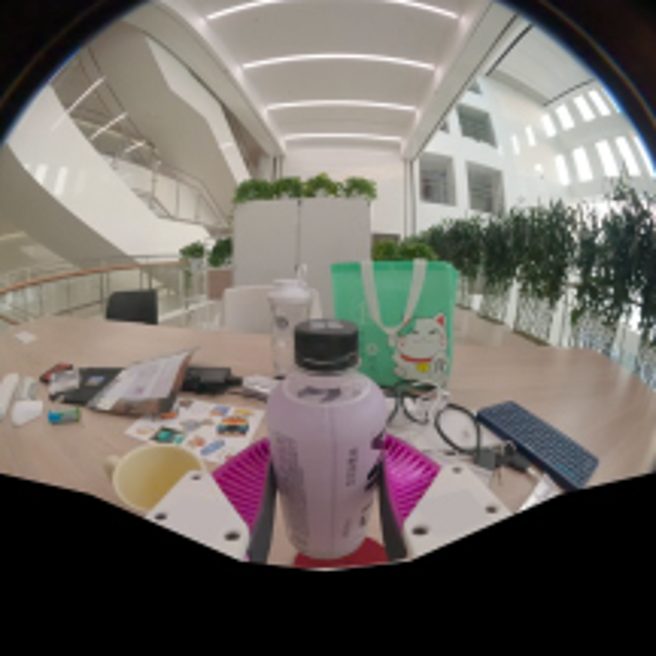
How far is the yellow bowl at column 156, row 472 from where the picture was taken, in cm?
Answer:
19.4
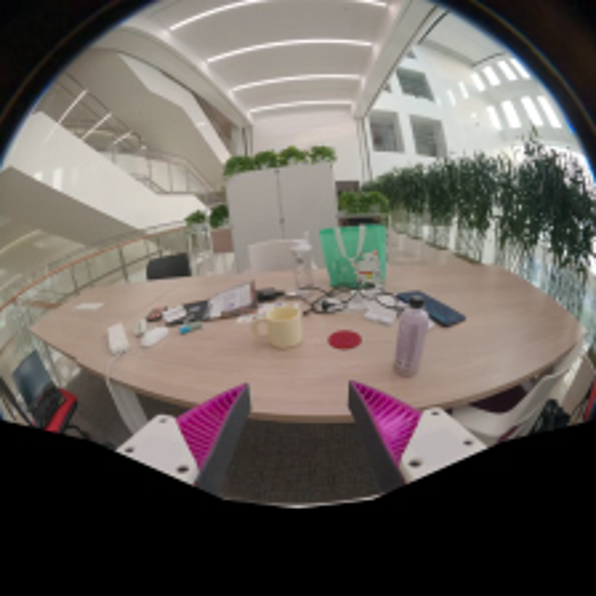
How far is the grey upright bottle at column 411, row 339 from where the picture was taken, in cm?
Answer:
41.8
